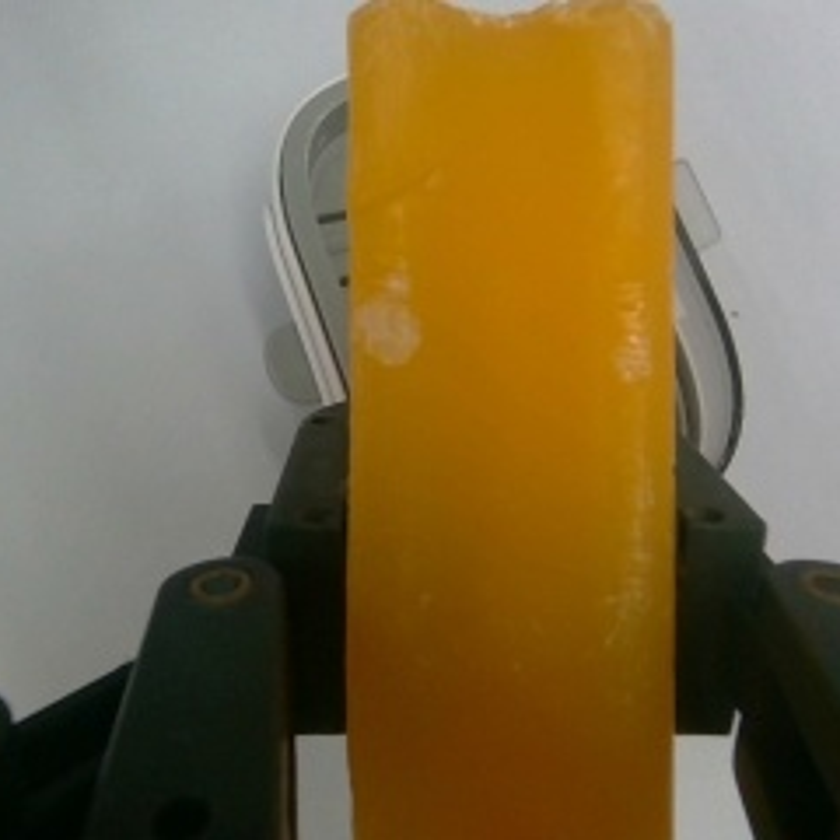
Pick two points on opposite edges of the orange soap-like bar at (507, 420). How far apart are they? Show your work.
True size ~ 3.0 cm
Edge pixels: (351, 420), (670, 420)
Apparent size = 670 - 351 = 319 px
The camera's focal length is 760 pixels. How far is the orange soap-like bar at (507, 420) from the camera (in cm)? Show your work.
Distance = focal length * true size / apparent size = 760 * 3.0 / 319 = 7.1 cm
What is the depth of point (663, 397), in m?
0.072
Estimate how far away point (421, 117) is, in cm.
7.1
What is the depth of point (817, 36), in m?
0.242
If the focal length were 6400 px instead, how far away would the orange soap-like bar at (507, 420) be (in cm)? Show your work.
Distance = focal length * true size / apparent size = 6400 * 3.0 / 319 = 60.2 cm
